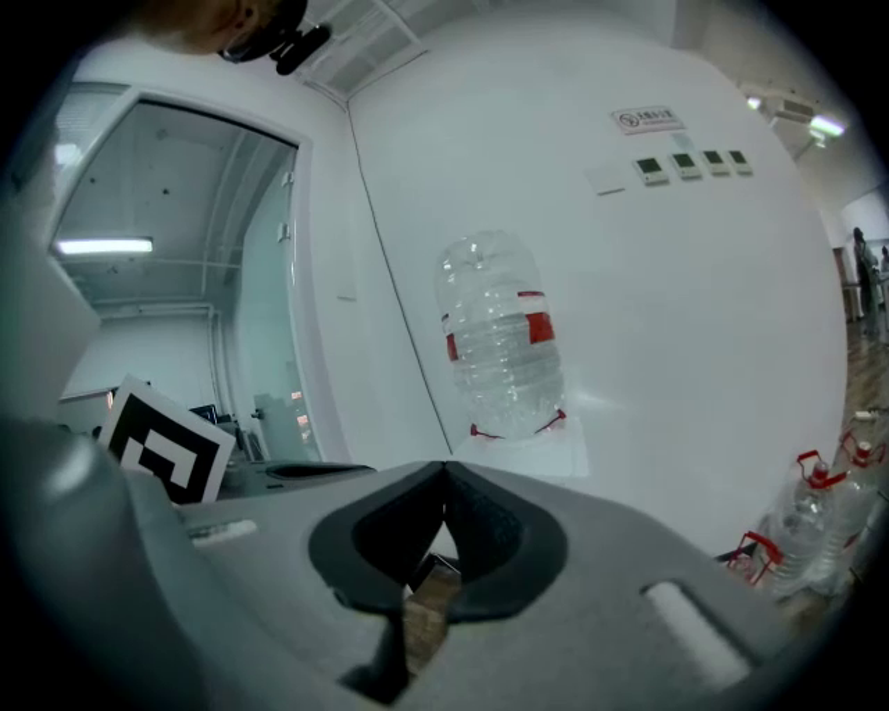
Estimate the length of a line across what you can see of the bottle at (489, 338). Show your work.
True size ≈ 22.5 cm
Endpoints: (447, 349), (551, 323)
Apparent size = sqrt((551 - 447)^2 + (349 - 323)^2) = 107 px
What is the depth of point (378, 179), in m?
0.799
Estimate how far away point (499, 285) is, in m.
0.391
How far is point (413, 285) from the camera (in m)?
0.752
